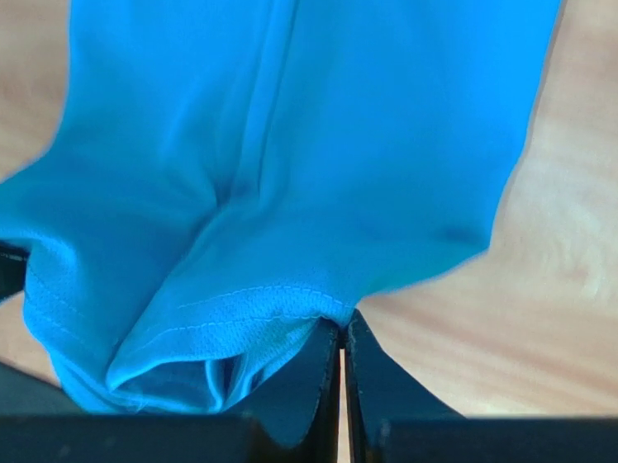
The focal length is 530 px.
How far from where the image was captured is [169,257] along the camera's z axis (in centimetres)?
21.4

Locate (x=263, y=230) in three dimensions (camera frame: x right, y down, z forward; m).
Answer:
(-0.018, 0.000, 0.220)

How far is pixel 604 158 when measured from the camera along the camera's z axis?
8.28 inches

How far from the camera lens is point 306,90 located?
231 millimetres

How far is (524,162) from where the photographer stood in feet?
0.721

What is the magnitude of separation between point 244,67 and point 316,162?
0.052m

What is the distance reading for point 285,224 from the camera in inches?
8.85

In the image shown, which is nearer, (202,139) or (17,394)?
(202,139)

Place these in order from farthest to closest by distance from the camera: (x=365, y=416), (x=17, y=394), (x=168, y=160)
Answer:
(x=17, y=394) → (x=168, y=160) → (x=365, y=416)

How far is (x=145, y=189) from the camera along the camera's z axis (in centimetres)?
23.7

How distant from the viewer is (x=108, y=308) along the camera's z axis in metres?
0.189

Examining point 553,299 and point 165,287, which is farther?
point 553,299

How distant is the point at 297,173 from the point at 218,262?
2.31 inches

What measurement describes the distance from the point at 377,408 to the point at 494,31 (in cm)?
17.8

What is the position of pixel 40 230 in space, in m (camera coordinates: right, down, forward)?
(-0.091, 0.000, 0.187)

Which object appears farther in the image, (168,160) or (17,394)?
(17,394)

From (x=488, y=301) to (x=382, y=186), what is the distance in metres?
0.073

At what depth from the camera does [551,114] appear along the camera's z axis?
21.2cm

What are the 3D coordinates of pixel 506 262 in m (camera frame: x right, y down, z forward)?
(0.088, 0.014, 0.232)

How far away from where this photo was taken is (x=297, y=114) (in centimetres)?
23.4

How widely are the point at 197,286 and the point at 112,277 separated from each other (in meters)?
0.031

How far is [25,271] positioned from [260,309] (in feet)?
0.311

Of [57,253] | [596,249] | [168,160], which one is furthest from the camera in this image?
[168,160]
